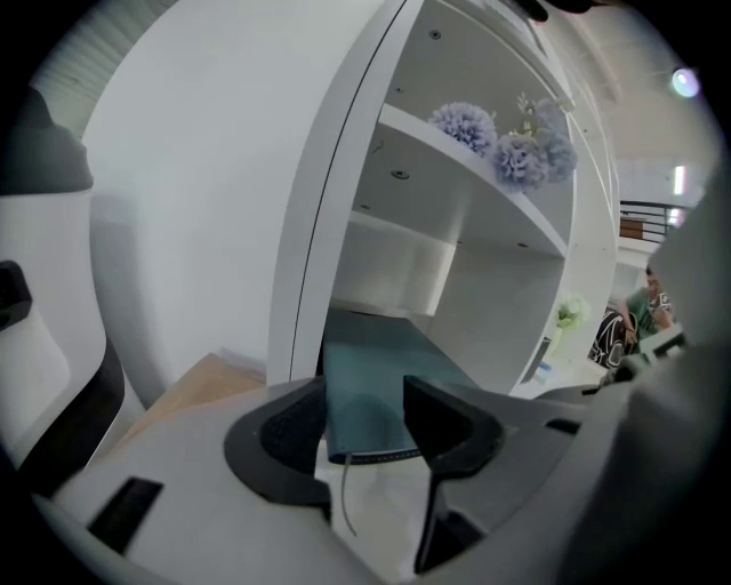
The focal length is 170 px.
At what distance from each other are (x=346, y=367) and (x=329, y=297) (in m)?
0.076

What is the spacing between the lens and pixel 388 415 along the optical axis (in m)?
0.100

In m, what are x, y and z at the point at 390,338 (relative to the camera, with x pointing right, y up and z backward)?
(0.026, -0.048, -0.177)

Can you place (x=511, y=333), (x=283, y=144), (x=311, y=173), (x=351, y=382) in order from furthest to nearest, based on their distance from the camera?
(x=283, y=144), (x=511, y=333), (x=351, y=382), (x=311, y=173)

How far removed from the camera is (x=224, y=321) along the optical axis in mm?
307

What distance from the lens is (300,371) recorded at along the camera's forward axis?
3.83 inches

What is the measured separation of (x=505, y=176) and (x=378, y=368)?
17.5 cm

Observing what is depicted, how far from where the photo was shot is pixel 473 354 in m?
0.256

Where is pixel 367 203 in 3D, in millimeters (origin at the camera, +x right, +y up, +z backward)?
(3, 129, -231)

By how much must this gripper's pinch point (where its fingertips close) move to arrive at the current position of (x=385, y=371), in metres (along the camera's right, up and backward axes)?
(0.009, -0.012, -0.026)

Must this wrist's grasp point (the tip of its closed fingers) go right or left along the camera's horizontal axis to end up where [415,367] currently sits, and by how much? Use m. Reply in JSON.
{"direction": "right", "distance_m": 0.036}

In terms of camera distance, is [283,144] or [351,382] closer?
[351,382]

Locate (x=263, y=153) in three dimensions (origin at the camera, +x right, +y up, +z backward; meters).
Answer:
(-0.192, 0.264, -0.244)

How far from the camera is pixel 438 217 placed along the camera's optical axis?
0.204 meters

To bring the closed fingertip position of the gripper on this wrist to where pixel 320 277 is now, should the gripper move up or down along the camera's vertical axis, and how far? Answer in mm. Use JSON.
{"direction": "up", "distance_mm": 62}

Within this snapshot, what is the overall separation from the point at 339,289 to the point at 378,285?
0.260 ft

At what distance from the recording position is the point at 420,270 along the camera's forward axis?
0.361m

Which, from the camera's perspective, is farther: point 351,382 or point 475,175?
point 351,382

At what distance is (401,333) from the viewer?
20.0 cm

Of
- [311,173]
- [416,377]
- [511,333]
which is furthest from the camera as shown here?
[511,333]

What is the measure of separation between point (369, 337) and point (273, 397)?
0.117 metres

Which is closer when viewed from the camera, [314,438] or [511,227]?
[314,438]

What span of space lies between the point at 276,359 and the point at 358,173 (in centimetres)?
11.1

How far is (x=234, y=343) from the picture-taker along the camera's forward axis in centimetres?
32.2

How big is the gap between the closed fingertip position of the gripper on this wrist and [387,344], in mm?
55

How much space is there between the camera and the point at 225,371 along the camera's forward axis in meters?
0.250

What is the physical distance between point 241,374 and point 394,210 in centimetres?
38.8
